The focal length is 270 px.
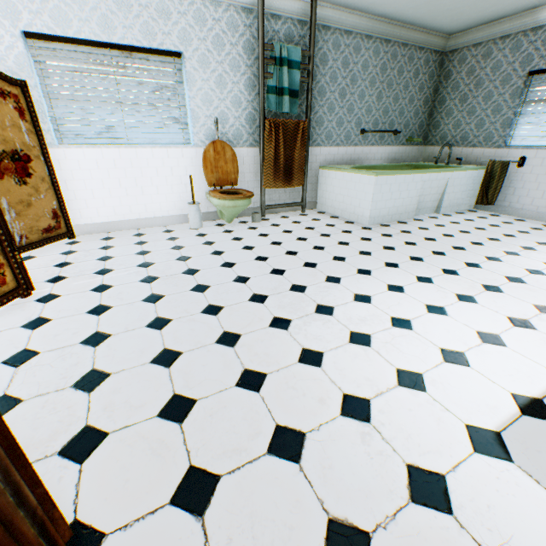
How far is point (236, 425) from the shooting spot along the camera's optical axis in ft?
4.33

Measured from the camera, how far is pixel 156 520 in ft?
3.23

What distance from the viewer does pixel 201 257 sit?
129 inches

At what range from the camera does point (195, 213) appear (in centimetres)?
425

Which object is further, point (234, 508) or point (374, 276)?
point (374, 276)

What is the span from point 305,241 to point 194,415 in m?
2.82

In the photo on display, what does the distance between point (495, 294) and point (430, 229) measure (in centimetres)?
213

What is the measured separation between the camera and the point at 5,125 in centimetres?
296

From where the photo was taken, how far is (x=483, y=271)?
9.62ft

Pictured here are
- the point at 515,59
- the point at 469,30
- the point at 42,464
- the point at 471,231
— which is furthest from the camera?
the point at 469,30

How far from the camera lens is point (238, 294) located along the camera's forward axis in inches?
96.9

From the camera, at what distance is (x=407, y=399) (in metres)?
1.46

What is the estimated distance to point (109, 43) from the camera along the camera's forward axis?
339 centimetres

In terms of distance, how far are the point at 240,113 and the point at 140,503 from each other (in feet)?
15.7

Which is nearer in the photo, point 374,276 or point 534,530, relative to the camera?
point 534,530

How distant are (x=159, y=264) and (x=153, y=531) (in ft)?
8.13

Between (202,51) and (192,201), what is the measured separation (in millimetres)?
2066

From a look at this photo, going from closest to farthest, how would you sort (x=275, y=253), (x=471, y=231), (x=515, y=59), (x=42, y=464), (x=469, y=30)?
(x=42, y=464) → (x=275, y=253) → (x=471, y=231) → (x=515, y=59) → (x=469, y=30)

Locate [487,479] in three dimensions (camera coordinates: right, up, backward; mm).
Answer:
(873, -841, -1110)

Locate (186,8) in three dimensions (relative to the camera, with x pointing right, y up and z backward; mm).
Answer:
(-1137, 3478, -3584)

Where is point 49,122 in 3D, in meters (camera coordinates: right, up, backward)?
(-2.81, 1.89, -3.42)

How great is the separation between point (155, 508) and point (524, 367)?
2105 millimetres
